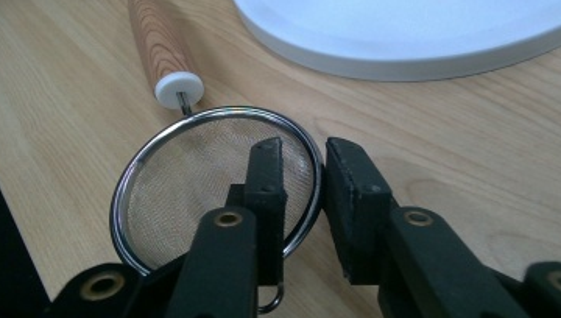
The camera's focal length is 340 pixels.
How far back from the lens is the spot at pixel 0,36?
approx. 25.4 centimeters

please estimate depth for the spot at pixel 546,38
approx. 12.1 centimeters

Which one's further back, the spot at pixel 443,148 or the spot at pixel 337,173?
the spot at pixel 443,148

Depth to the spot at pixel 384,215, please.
approx. 7.4 centimeters

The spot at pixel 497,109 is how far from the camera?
approx. 12.2 centimeters

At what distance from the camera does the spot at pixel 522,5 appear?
approx. 12.7 centimeters

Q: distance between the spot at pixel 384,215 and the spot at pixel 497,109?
approx. 8.1 centimeters

